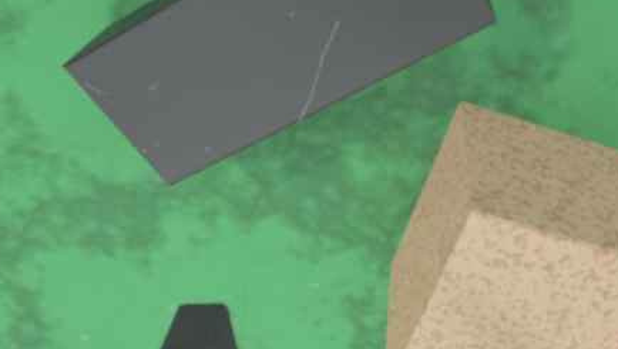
The block at <289, 22> — depth? Report lengths in m. Answer in JSON.
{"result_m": 0.171}
Estimate the camera's range to the box at <540, 279>. Report lengths in m. Answer in JSON.
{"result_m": 0.167}
Using depth, how far is the block at <289, 22> from the box at <540, 279>? Report lengths in m. Answer in JSON.
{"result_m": 0.093}
Roughly how much farther back than the spot at <521, 150> is the spot at <299, 316>? Report lengths in m. Answer in JSON.
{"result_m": 0.080}
Compare the depth of the spot at <111, 309> and the spot at <292, 181>; which is closer to the camera? Answer in JSON.
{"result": "spot at <292, 181>"}
Quick one: the spot at <296, 150> nearer the lens than the spot at <258, 344>? Answer in JSON.
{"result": true}
Less than 0.1 m between the lens and the spot at <232, 225>? Answer in JSON.
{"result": false}
